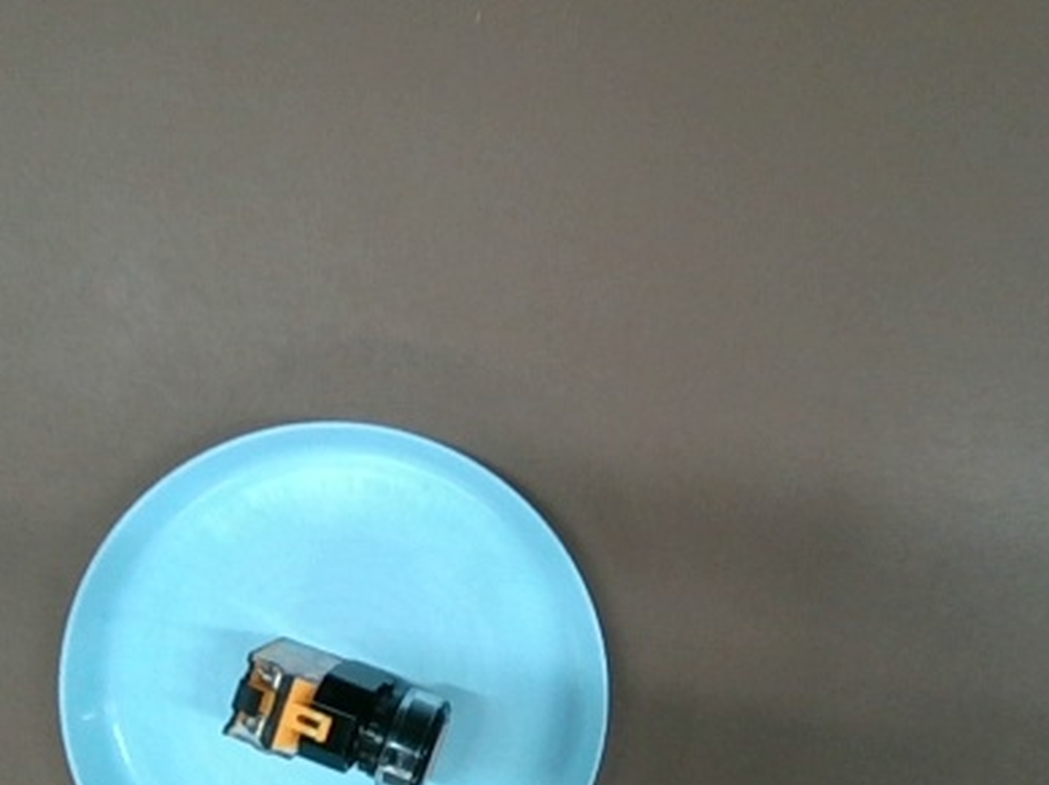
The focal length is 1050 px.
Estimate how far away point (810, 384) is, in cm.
36.8
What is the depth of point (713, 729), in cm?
37.3
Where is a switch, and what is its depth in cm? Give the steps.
Location: (341, 721)
Endpoints: (240, 682), (436, 750)
Apparent size = √((436 − 240)² + (750 − 682)²) = 207 px
Real size ≈ 6.7 cm
Depth = focal length × real size / apparent size = 1050 × 6.7 / 207 = 34.0 cm
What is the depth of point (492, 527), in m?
0.362
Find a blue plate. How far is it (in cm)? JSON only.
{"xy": [155, 619], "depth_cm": 36.7}
